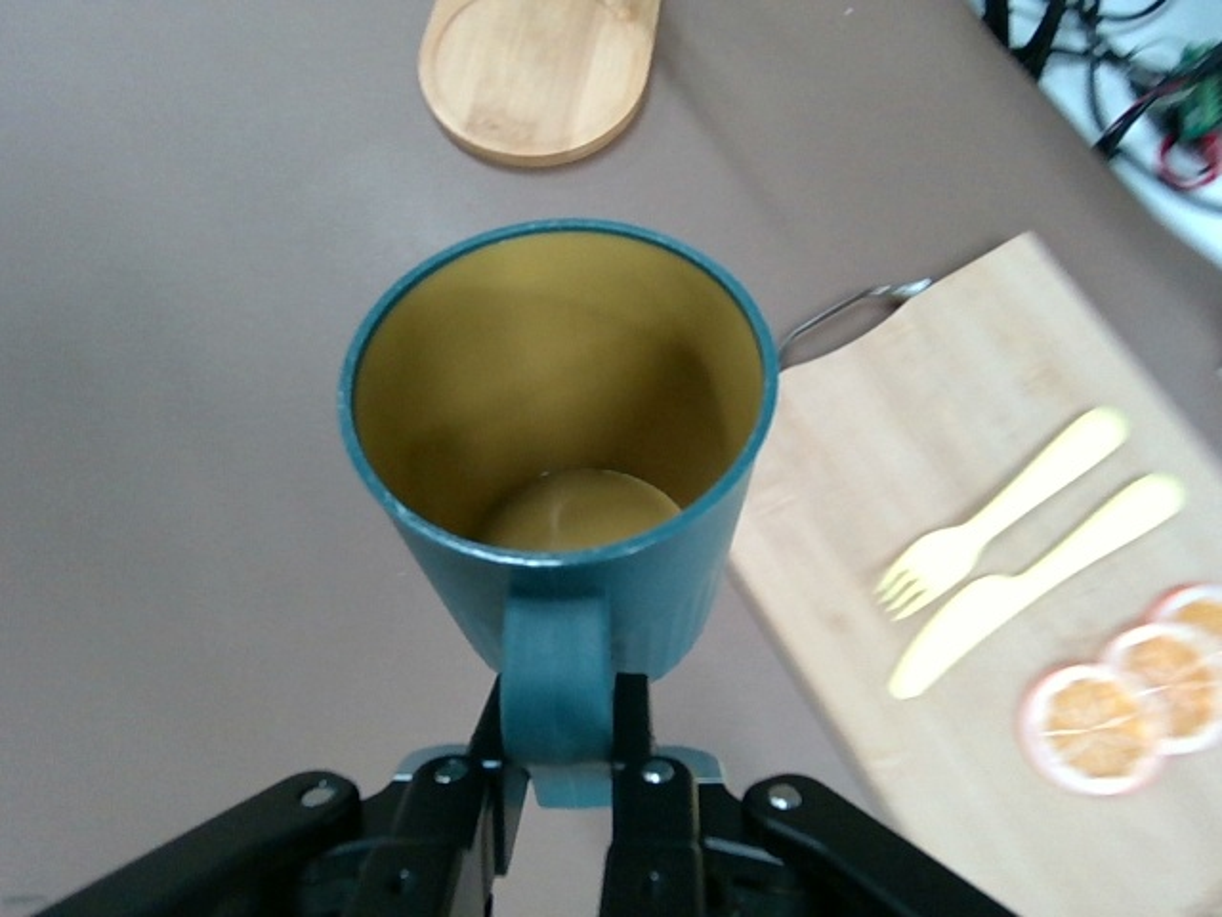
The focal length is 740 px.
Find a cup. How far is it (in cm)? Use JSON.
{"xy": [558, 392], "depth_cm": 20.1}
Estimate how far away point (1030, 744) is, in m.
0.34
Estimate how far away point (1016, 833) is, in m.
0.33
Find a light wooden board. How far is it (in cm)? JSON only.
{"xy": [531, 81], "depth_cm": 43.8}
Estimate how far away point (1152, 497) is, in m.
0.36
